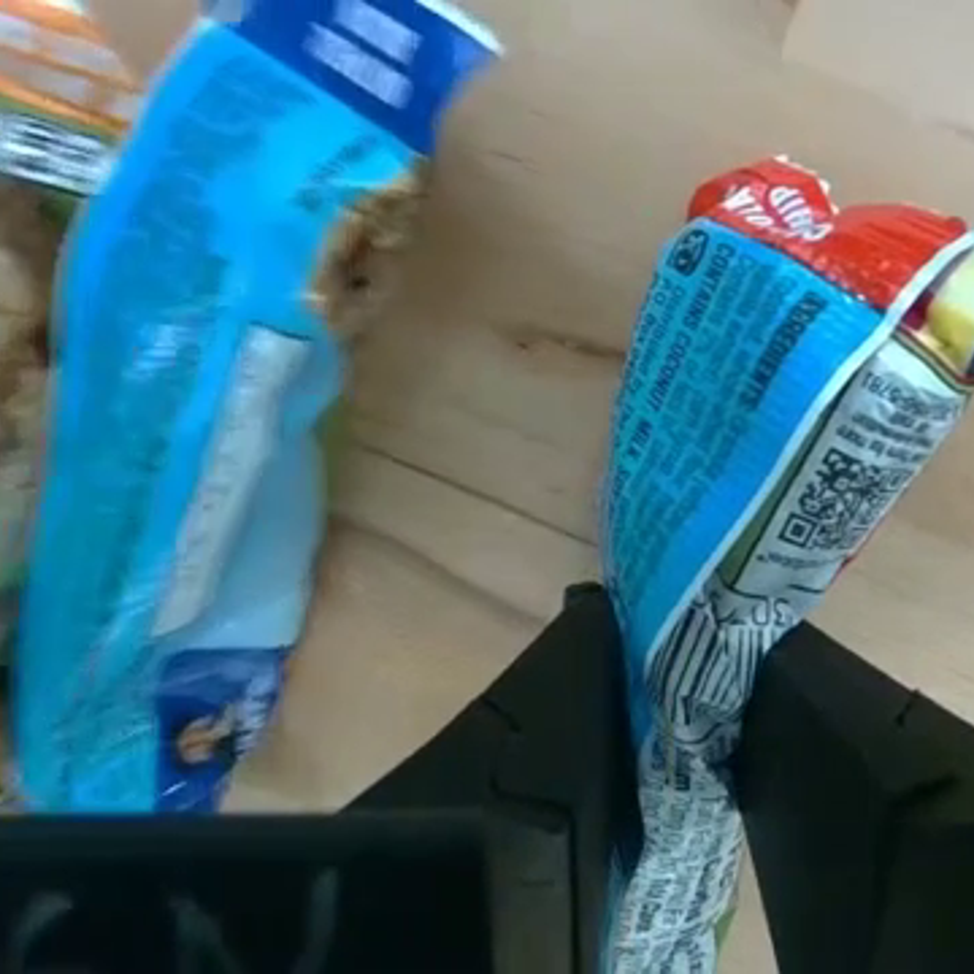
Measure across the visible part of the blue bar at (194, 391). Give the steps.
Real span ≈ 2.9 cm
Endpoints: (58, 346), (317, 433)
Apparent span = √((317 - 58)² + (433 - 346)²) = 273 px
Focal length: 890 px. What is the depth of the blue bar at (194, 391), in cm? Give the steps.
Distance from the camera = focal length · real span / apparent span = 890 · 2.9 / 273 = 9.5 cm
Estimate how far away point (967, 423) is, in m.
0.10
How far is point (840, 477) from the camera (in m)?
0.07
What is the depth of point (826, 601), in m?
0.12
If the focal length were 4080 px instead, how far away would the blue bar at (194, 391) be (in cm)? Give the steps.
Distance from the camera = focal length · real span / apparent span = 4080 · 2.9 / 273 = 43.3 cm
